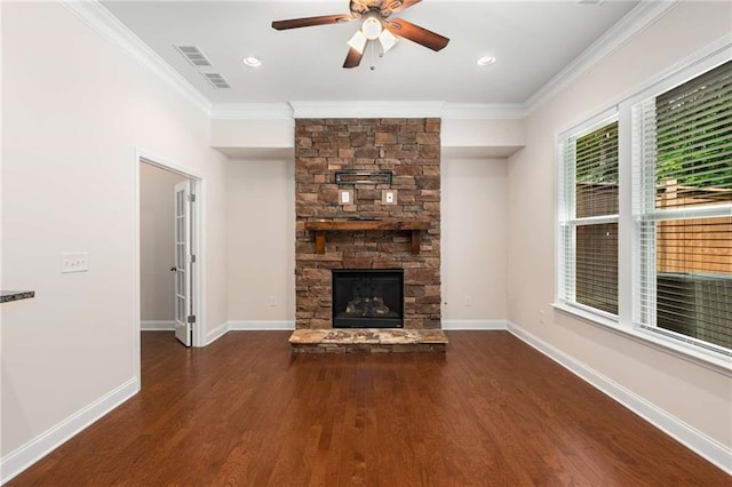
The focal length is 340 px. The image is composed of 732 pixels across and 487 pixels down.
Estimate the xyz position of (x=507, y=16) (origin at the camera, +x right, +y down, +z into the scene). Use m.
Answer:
(1.05, -1.69, 2.52)

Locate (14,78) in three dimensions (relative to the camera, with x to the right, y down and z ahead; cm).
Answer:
(-194, -91, 186)

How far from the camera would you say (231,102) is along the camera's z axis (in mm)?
4109

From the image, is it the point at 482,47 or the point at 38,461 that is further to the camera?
the point at 482,47

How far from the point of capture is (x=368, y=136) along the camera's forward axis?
4.19 m

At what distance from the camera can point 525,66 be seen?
3.27m

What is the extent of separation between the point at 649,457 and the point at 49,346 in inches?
143

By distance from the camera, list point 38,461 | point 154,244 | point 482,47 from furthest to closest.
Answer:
point 154,244 → point 482,47 → point 38,461

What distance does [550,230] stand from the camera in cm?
367

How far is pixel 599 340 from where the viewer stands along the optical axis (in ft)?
9.43

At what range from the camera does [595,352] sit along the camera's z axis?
293 cm

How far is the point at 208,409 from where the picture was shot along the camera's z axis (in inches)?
101

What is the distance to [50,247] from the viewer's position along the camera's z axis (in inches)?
81.7

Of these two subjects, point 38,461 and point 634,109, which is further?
point 634,109

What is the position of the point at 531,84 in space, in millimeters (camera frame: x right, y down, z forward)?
(1780, -1719, 3641)

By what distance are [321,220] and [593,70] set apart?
3.07 m

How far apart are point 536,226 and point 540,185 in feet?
1.56

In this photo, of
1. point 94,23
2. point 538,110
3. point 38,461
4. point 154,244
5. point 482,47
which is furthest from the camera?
point 154,244

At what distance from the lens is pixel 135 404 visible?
2641 mm

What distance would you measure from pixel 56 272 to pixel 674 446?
3975 millimetres

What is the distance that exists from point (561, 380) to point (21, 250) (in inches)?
159

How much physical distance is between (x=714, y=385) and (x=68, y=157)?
415cm
